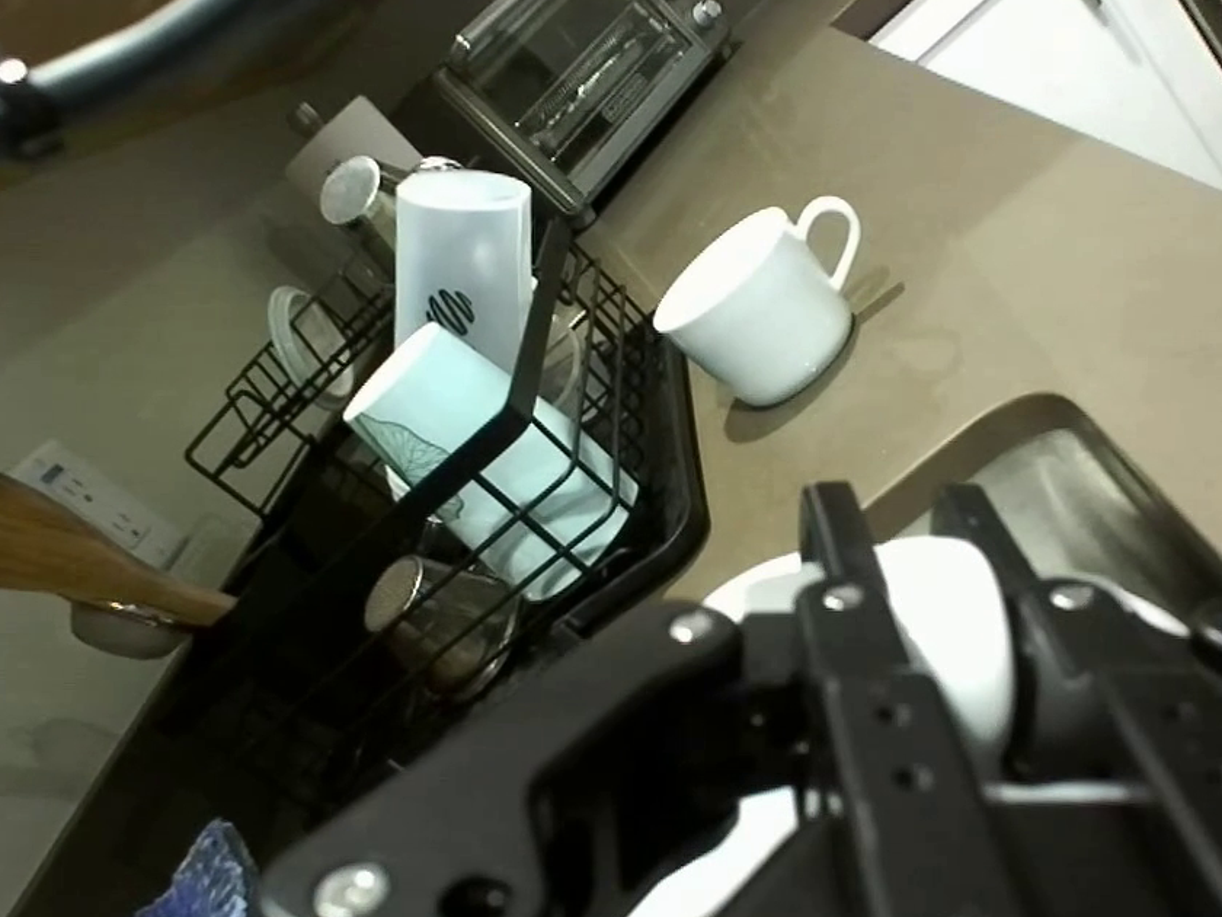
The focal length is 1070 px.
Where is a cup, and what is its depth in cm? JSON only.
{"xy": [461, 208], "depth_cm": 55.7}
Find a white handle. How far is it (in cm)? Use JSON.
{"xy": [843, 208], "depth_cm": 55.5}
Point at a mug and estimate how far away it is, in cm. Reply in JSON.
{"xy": [752, 310], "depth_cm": 52.6}
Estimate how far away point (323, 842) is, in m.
0.089
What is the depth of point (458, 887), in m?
0.085
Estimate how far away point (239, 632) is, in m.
0.571
